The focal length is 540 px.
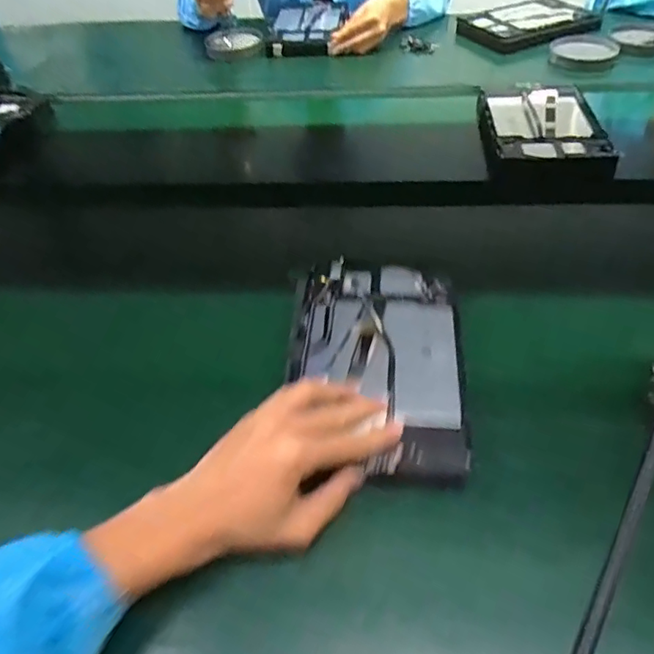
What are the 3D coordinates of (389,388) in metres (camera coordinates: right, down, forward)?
(0.054, 0.052, 0.464)

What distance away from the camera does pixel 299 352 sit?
0.495 meters

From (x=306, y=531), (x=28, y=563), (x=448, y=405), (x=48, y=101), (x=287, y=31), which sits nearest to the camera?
(x=28, y=563)

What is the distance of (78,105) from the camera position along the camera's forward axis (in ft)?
3.402

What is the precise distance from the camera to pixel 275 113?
4.152ft

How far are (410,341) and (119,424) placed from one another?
14.09 inches

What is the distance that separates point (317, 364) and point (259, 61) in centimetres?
82.3

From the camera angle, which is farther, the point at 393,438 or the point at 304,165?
the point at 304,165

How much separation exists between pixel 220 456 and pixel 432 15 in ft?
3.507

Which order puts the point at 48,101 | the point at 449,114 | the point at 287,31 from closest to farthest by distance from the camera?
the point at 48,101, the point at 287,31, the point at 449,114

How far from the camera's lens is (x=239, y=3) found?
140.7 centimetres

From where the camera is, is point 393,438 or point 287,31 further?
point 287,31

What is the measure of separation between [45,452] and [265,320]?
342 mm

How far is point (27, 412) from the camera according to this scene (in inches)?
19.49

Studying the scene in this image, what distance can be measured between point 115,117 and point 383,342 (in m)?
0.947

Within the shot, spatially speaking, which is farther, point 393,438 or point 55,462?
point 55,462

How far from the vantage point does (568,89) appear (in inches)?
32.47

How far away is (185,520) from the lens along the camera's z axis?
0.366m

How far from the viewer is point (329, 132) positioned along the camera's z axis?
1.362 m

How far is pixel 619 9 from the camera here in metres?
1.070

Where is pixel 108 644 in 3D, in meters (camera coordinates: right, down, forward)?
(-0.142, 0.207, 0.353)

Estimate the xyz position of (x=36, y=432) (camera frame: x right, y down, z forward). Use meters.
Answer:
(-0.278, 0.101, 0.517)

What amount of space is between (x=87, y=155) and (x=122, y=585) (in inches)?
40.93
